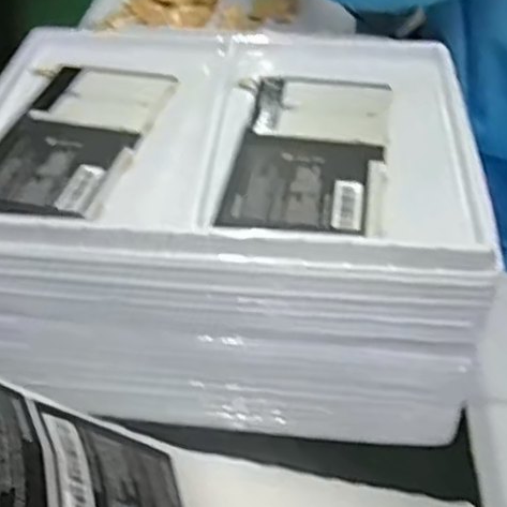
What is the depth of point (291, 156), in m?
0.478
